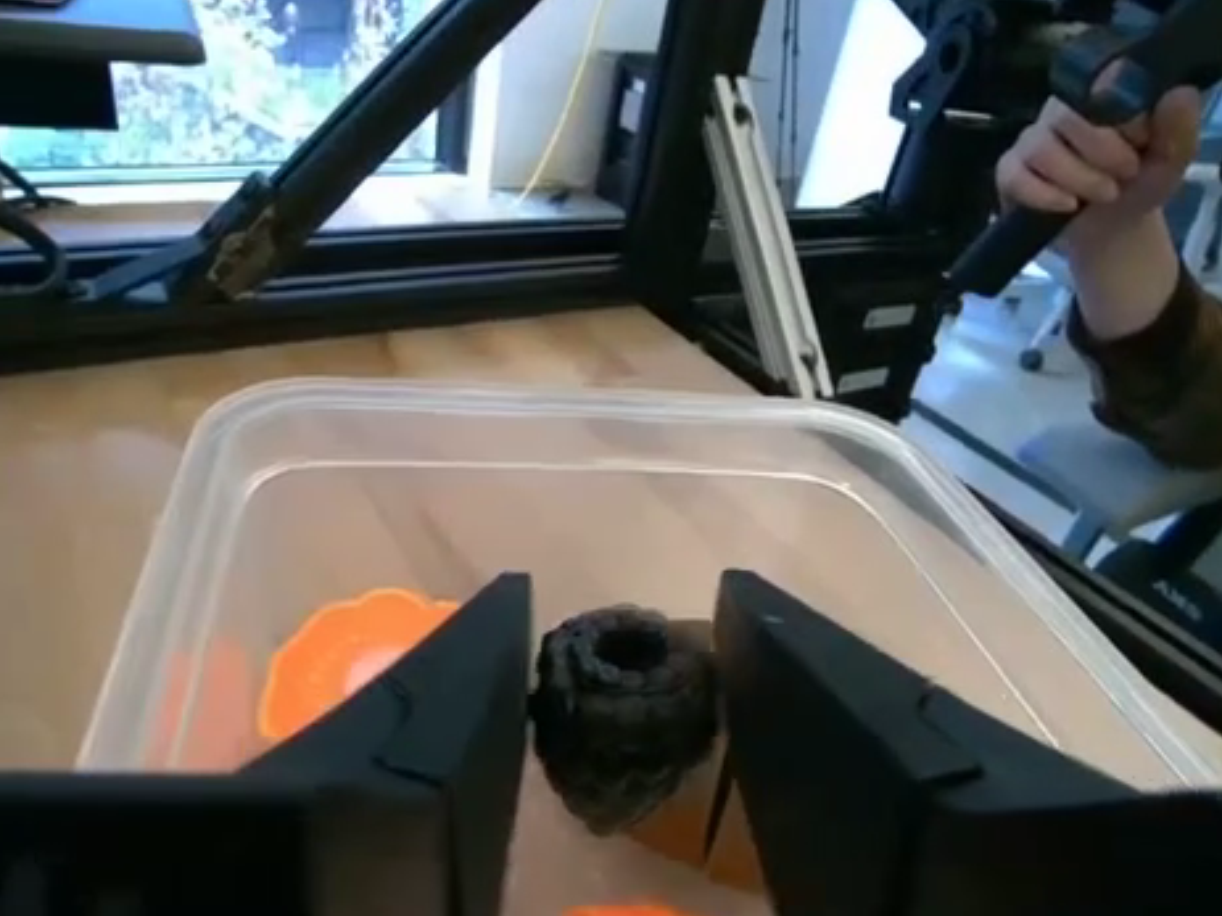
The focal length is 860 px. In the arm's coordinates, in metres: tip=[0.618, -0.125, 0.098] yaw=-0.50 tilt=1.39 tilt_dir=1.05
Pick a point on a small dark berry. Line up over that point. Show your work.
Small dark berry: at (618, 711)
Where the gripper would land: (627, 609)
Gap right in the picture ~ -0.002 m
Gap up in the picture ~ -0.017 m
Picture right, in the arm's axes = (cos(yaw), sin(yaw)) = (cos(-0.50), sin(-0.50)) = (0.878, -0.479)
Picture up, in the arm's axes = (-sin(yaw), cos(yaw)) = (0.479, 0.878)
Move = gap right * picture right + gap up * picture up = -0.002 * (0.878, -0.479) + (-0.017) * (0.479, 0.878) = (-0.010, -0.014) m
New position = tip + move = (0.618, -0.125) + (-0.010, -0.014) = (0.608, -0.139) m
Length of the move = sqrt((-0.010)**2 + (-0.014)**2) = 0.017 m
Lined up already (within 0.02 m)? 0.017 < 0.02, so yes
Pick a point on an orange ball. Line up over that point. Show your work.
Orange ball: at (357, 655)
Where the gripper would land: (627, 609)
Gap right in the picture ~ -0.044 m
Gap up in the picture ~ 0.052 m (as if seen from straight overhead; perspective puts the point's pixel below the landing spot)
Picture right, in the arm's axes = (cos(yaw), sin(yaw)) = (cos(-0.50), sin(-0.50)) = (0.878, -0.479)
Picture up, in the arm's axes = (-sin(yaw), cos(yaw)) = (0.479, 0.878)
Move = gap right * picture right + gap up * picture up = -0.044 * (0.878, -0.479) + 0.052 * (0.479, 0.878) = (-0.014, 0.067) m
New position = tip + move = (0.618, -0.125) + (-0.014, 0.067) = (0.604, -0.058) m
Length of the move = sqrt((-0.014)**2 + 0.067**2) = 0.068 m
Lined up already (within 0.02 m)? 0.068 >= 0.02, so no
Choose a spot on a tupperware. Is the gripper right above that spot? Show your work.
Tupperware: at (225, 505)
Where the gripper would land: (627, 609)
Gap right in the picture ~ -0.069 m
Gap up in the picture ~ 0.050 m
Picture right, in the arm's axes = (cos(yaw), sin(yaw)) = (cos(-0.50), sin(-0.50)) = (0.878, -0.479)
Picture up, in the arm's axes = (-sin(yaw), cos(yaw)) = (0.479, 0.878)
Move = gap right * picture right + gap up * picture up = -0.069 * (0.878, -0.479) + 0.050 * (0.479, 0.878) = (-0.037, 0.077) m
New position = tip + move = (0.618, -0.125) + (-0.037, 0.077) = (0.581, -0.048) m
Length of the move = sqrt((-0.037)**2 + 0.077**2) = 0.085 m
Lined up (within 0.02 m)? 0.085 >= 0.02, so no
